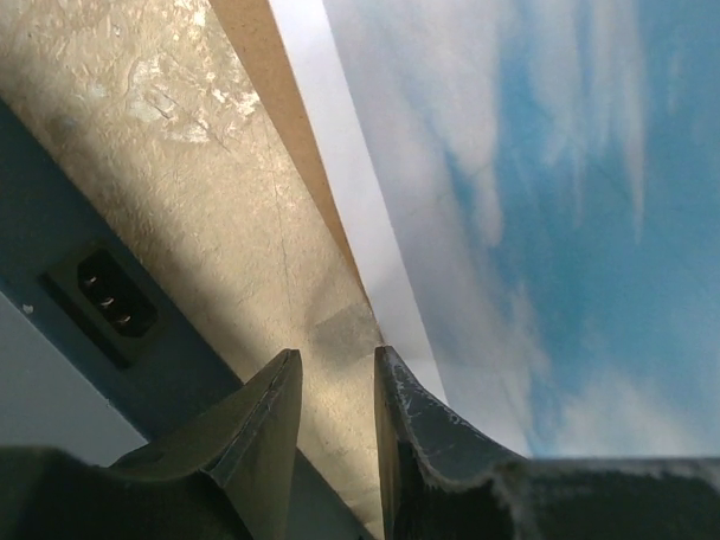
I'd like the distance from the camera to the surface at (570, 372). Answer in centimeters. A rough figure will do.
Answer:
14
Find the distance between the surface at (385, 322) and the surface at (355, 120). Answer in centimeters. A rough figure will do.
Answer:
6
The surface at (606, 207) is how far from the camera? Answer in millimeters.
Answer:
123
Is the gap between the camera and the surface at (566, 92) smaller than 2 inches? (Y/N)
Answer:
N
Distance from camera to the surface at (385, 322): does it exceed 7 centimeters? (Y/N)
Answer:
Y
